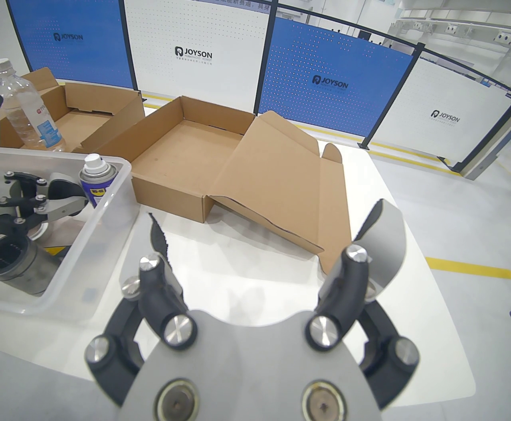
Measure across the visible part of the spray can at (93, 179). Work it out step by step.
Real span ~ 3.6 cm
Endpoints: (80, 171), (107, 187)
Span in the image = sqrt((107 - 80)**2 + (187 - 171)**2) = 31 px
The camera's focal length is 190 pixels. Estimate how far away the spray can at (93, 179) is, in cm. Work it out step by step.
Depth = focal length * real span / span in the image = 190 * 3.6 / 31 = 22.1 cm
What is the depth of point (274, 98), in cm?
213.4
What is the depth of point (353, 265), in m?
0.075
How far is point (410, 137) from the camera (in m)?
2.193
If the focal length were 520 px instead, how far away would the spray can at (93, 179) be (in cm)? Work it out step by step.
Depth = focal length * real span / span in the image = 520 * 3.6 / 31 = 60.4 cm
